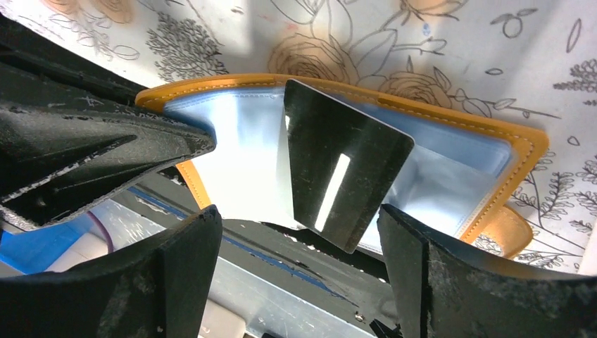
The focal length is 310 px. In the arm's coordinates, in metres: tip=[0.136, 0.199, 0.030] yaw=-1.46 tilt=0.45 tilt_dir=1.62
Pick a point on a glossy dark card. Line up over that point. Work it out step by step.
Glossy dark card: pixel (349, 151)
Spot straight below the gripper: (302, 205)
Gap right in the image ≈ 0.018 m
Gap up in the image ≈ 0.041 m
Image right, in the arm's axes = (cos(yaw), sin(yaw)) = (cos(-1.46), sin(-1.46)) = (0.111, -0.994)
Image up, in the arm's axes = (-sin(yaw), cos(yaw)) = (0.994, 0.111)
Move = gap right * image right + gap up * image up = 0.018 * (0.111, -0.994) + 0.041 * (0.994, 0.111) = (0.043, -0.013) m
New position = tip + move = (0.136, 0.199) + (0.043, -0.013) = (0.179, 0.186) m
Length of the move = sqrt(0.043^2 + (-0.013)^2) = 0.045 m
Lined up already (within 0.02 m)? 0.045 >= 0.02, so no
